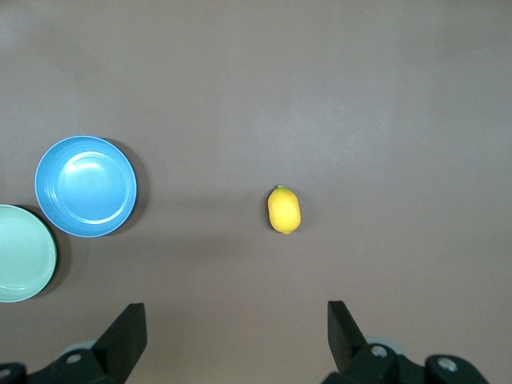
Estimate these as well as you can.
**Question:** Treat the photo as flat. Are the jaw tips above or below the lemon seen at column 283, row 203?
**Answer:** below

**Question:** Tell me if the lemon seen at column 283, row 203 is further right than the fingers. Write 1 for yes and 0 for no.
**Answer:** 1

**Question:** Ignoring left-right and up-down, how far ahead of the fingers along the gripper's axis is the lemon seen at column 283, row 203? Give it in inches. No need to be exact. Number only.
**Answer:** 16

